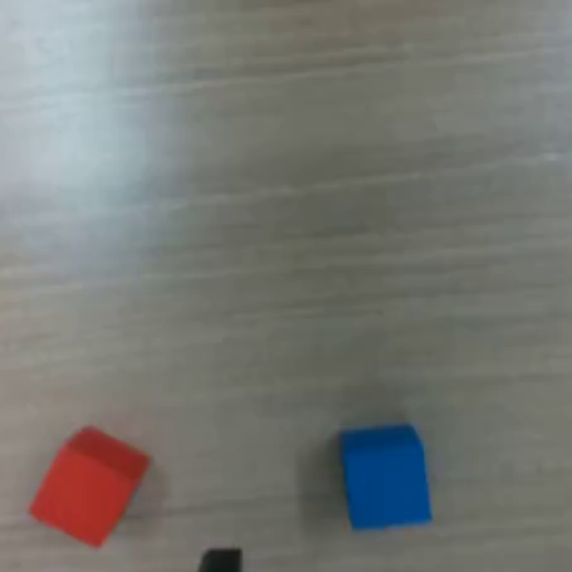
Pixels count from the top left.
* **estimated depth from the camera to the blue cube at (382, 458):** 9.4 inches
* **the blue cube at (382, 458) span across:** 1.0 inches
